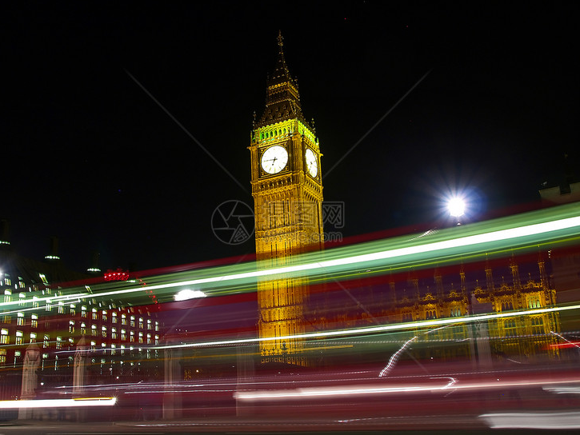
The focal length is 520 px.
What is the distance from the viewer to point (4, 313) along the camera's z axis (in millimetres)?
18899

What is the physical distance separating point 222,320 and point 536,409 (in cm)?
862

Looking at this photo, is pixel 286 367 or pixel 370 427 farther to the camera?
pixel 286 367

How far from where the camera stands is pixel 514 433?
31.0 feet

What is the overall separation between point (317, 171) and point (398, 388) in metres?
60.3

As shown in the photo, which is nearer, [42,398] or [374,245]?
[374,245]

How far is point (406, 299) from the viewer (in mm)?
16325

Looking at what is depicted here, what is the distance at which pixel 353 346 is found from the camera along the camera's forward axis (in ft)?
53.5

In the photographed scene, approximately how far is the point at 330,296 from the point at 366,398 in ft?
12.8

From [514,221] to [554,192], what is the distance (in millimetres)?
35133

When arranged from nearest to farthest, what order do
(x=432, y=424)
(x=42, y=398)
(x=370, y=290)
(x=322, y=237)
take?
(x=432, y=424) → (x=370, y=290) → (x=42, y=398) → (x=322, y=237)

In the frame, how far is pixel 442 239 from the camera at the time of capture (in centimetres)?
1205

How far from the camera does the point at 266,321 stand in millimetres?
59481

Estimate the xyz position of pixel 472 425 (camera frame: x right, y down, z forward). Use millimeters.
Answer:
(3756, 4297, 10705)

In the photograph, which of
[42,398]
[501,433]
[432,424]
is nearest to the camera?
[501,433]

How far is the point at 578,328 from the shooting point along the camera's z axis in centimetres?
2511

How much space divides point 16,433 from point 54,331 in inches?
210

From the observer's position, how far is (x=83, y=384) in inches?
661

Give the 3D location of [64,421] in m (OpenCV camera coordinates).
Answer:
(-6.99, 6.33, 15.81)

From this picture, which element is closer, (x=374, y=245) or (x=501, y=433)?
(x=501, y=433)

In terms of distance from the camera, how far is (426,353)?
815 inches

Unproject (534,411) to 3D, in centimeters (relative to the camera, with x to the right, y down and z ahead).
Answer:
(564, 448, 1202)

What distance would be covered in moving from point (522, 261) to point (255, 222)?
57.5 metres
